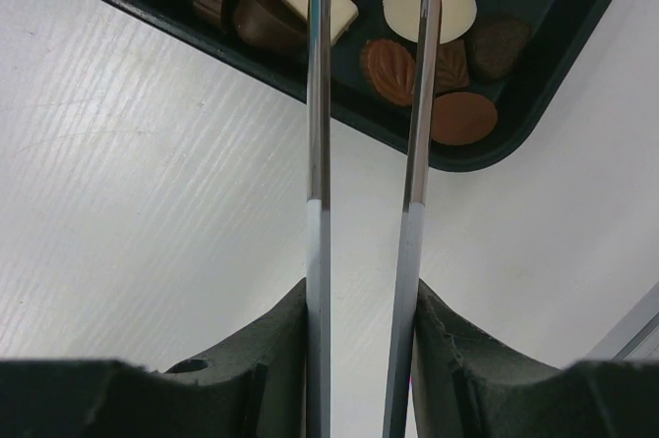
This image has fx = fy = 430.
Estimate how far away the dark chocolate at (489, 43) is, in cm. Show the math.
Physical span ≈ 2.5 cm
Edge pixels: (468, 31), (516, 59)
Apparent span = √((516 − 468)² + (59 − 31)²) = 56 px
Distance = focal length × physical span / apparent span = 430 × 2.5 / 56 = 19.2 cm
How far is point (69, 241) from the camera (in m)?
0.22
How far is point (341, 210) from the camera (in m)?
0.23
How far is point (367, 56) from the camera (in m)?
0.19
